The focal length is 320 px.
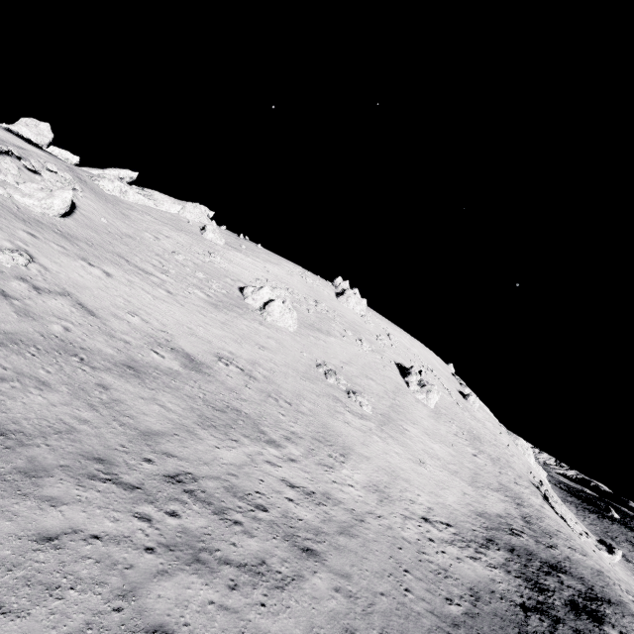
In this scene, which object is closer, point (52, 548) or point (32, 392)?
point (52, 548)

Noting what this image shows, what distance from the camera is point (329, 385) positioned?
2925cm

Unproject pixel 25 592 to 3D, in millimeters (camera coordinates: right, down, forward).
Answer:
(-5702, 5392, 6195)

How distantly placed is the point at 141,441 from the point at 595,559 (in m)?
42.2

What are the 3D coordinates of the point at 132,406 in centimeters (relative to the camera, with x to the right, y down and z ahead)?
(-769, 373, 1319)

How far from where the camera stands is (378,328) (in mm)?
61781

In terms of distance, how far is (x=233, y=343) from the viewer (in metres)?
24.9

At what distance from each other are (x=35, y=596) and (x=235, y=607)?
4.51 metres

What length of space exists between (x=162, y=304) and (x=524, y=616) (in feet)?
91.2

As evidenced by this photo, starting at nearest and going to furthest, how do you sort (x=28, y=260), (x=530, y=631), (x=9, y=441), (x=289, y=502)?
(x=9, y=441)
(x=289, y=502)
(x=530, y=631)
(x=28, y=260)

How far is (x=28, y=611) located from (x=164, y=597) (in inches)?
105

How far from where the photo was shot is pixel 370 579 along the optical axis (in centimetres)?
1222

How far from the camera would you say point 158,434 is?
12680mm

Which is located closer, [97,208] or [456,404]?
[97,208]

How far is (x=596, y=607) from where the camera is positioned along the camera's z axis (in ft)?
63.8

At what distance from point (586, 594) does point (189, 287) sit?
3671 cm

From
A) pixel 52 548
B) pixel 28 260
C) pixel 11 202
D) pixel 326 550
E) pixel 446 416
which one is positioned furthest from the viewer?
pixel 446 416

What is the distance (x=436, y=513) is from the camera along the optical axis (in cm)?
2130

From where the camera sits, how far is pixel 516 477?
40000 millimetres

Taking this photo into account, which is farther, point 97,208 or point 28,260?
point 97,208

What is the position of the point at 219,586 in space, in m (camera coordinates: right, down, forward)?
(-2.64, 7.30, 8.58)

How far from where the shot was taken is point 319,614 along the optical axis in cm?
954

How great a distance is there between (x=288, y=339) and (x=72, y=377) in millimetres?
21467
